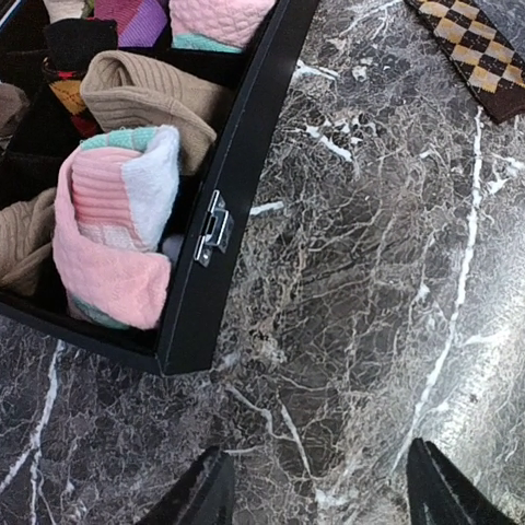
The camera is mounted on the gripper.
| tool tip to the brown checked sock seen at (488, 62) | 315 mm |
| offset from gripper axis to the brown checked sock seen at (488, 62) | right: 144 mm and up: 136 mm |
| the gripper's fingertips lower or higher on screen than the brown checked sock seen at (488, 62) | lower |
